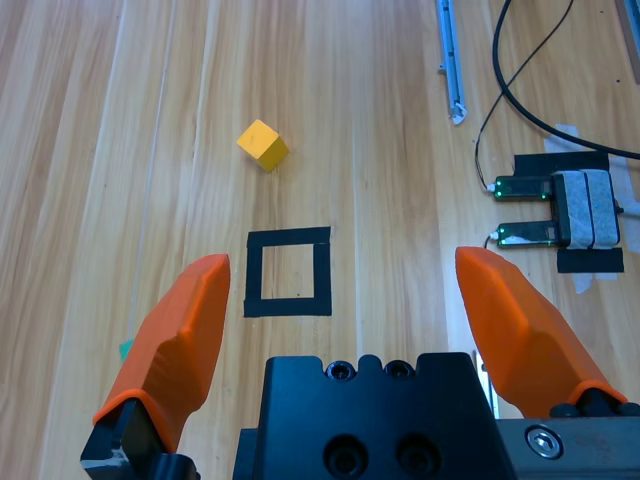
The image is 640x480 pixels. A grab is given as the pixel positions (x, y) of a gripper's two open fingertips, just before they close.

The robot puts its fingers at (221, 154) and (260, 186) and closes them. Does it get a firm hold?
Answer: No

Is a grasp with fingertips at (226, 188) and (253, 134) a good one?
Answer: No

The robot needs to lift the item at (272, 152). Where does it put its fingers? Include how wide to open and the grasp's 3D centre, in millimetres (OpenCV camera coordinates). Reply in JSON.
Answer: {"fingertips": [[242, 156], [292, 144]], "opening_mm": 68, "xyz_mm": [-65, -116, 493]}

